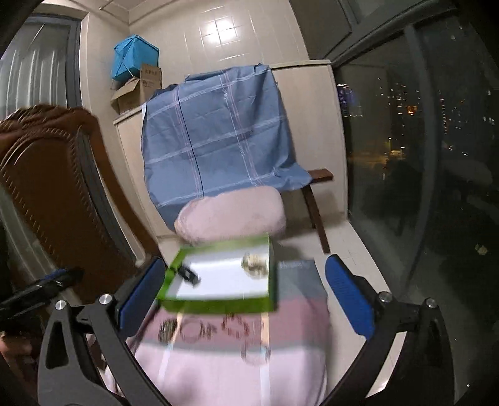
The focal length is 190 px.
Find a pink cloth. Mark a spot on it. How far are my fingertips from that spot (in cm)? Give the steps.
Where the fingertips would meet: pixel (248, 256), depth ~ 12.9 cm
Pink cloth: pixel (248, 212), depth ~ 65.3 cm
Forward = object depth - fingertip depth = 65.3 - 12.9 = 52.4 cm
Right of the fingertips ~ 0.6 cm
Down from the fingertips ~ -0.6 cm
Straight-line distance = sqrt(forward**2 + right**2 + down**2) = sqrt(52.4**2 + 0.6**2 + (-0.6)**2) = 52.4 cm
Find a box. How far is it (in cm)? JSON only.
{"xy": [136, 92], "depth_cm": 109.8}
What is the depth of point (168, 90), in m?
1.175
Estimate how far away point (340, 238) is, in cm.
114.1
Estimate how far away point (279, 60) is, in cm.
123.4
